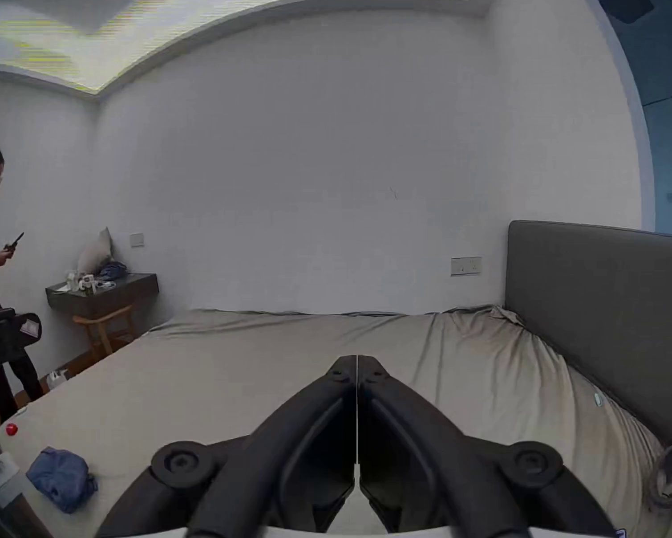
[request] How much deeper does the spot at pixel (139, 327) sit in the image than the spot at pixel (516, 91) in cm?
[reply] 72.0 centimetres behind.
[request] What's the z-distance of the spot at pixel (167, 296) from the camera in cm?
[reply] Around 156.9 centimetres.
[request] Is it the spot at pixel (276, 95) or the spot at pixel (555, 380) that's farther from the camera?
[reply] The farther one is the spot at pixel (276, 95).
